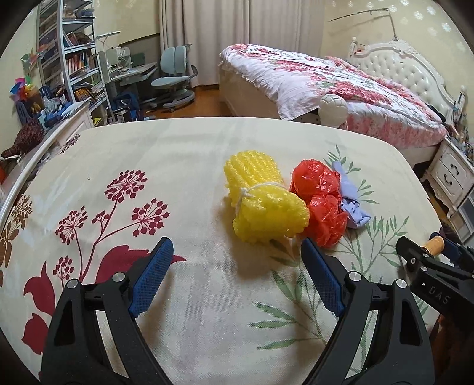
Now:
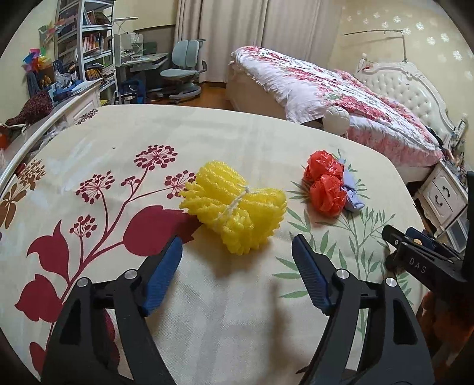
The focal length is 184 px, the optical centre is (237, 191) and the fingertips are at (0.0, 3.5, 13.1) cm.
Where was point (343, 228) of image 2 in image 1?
[345, 252]
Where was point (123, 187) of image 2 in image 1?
[93, 225]
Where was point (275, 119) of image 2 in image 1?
[262, 119]
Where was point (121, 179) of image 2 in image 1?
[93, 215]
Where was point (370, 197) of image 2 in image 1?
[378, 201]
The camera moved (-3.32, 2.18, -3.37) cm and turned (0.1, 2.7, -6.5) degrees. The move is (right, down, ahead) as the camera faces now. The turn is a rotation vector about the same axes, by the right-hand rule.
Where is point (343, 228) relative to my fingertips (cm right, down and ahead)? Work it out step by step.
Same point in image 1: (345, 252)
Lens distortion: too large to triangulate
Depth by eye ≈ 16.3 cm
Right of the camera ≈ 10.8 cm
Down from the camera ≈ 3.8 cm
Offset = (right, down, depth) - fingertips = (10.8, 3.8, 16.3) - (0.0, 3.5, 13.1) = (10.8, 0.3, 3.2) cm
Is that point where the fingertips would close? no
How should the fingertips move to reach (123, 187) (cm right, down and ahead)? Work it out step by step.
Same point in image 1: (93, 225)
Lens distortion: too large to triangulate
Depth by eye ≈ 16.9 cm
Right of the camera ≈ -12.3 cm
Down from the camera ≈ -0.4 cm
Offset = (right, down, depth) - fingertips = (-12.3, -0.4, 16.9) - (0.0, 3.5, 13.1) = (-12.3, -3.9, 3.8) cm
Is that point where the fingertips would close? no
